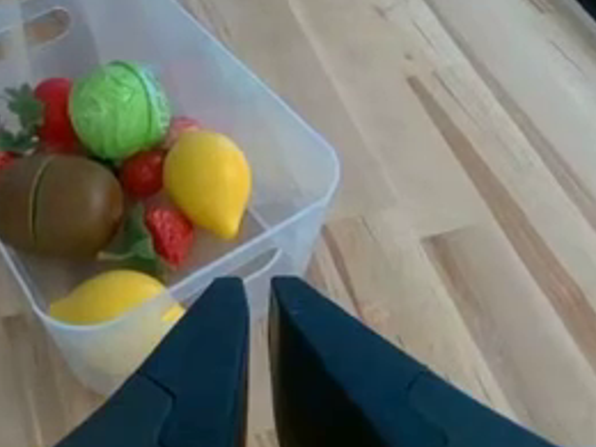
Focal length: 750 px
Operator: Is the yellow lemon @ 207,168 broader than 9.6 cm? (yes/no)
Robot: No
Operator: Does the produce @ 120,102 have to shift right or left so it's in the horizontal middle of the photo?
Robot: right
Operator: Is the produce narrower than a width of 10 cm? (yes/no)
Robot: Yes
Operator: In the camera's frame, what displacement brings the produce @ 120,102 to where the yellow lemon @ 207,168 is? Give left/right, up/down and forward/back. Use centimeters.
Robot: right by 4.2 / down by 3.3 / back by 4.0
